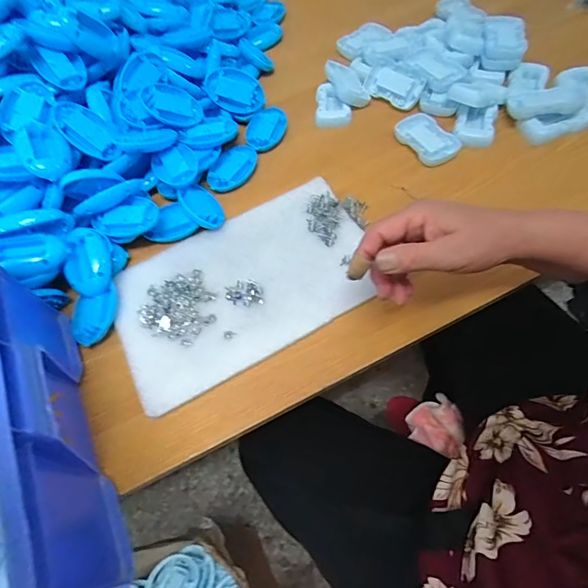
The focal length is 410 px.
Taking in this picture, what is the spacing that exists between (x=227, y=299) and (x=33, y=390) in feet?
0.686

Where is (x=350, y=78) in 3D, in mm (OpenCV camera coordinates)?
(89, -336, 635)

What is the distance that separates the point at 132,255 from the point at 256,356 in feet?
0.736

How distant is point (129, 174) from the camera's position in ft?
1.805

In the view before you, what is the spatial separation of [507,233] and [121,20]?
24.84 inches

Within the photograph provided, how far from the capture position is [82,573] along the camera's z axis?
28.7cm

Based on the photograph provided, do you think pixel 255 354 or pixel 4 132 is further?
pixel 4 132

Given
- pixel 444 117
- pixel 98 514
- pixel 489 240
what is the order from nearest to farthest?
pixel 489 240
pixel 98 514
pixel 444 117

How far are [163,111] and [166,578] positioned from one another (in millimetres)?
869

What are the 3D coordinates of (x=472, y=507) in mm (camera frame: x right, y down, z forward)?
(166, 198, 377)

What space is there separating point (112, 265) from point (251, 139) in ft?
0.876

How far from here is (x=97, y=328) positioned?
17.78 inches

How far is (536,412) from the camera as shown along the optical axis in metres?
0.423

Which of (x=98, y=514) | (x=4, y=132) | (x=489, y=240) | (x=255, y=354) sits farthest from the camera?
(x=4, y=132)

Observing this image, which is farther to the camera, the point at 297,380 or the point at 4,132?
the point at 4,132

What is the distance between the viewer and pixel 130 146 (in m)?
0.499

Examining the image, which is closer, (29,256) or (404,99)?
(29,256)

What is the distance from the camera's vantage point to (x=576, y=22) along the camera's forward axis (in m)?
0.663

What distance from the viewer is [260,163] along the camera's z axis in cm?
58.8

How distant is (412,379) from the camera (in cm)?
118.2

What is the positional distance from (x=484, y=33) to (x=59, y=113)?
23.97 inches

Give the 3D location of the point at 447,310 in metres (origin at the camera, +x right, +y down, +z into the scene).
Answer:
(0.170, 0.018, 0.450)

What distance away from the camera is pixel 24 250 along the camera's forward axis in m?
0.438
